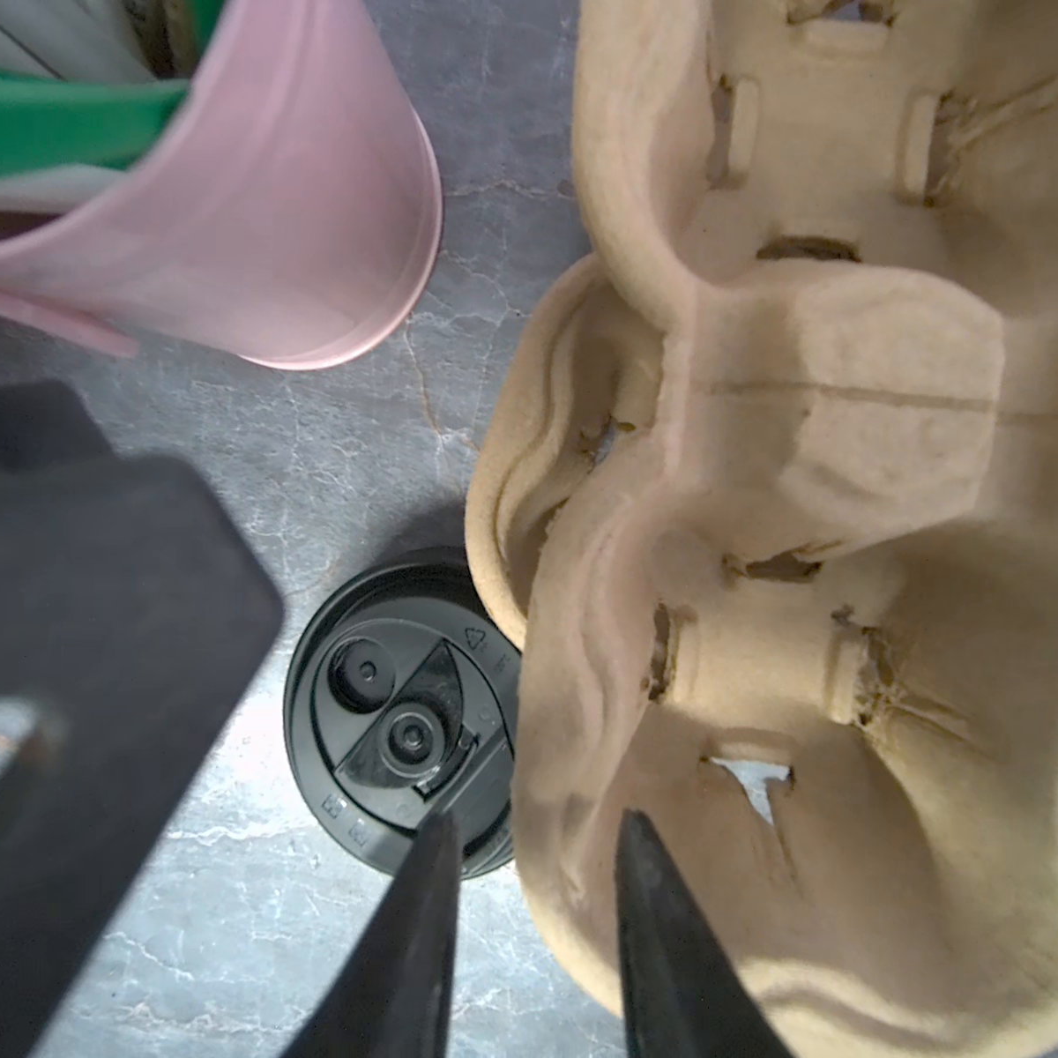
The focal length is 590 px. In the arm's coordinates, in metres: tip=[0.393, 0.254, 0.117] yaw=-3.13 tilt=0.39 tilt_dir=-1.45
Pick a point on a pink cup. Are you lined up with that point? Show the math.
Pink cup: pixel (258, 244)
Spot straight below the gripper: (529, 837)
Gap right in the image ≈ -0.046 m
Gap up in the image ≈ 0.092 m
Image right, in the arm's axes = (cos(yaw), sin(yaw)) = (cos(-3.13), sin(-3.13)) = (-1.000, -0.012)
Image up, in the arm's axes = (-sin(yaw), cos(yaw)) = (0.012, -1.000)
Move = gap right · image right + gap up · image up = -0.046 · (-1.000, -0.012) + 0.092 · (0.012, -1.000) = (0.047, -0.091) m
Goal = tip + move = (0.393, 0.254) + (0.047, -0.091) = (0.440, 0.163) m
Length of the move = √(0.047² + (-0.091)²) = 0.102 m
Lined up (within 0.02 m)? 0.102 ≥ 0.02, so no
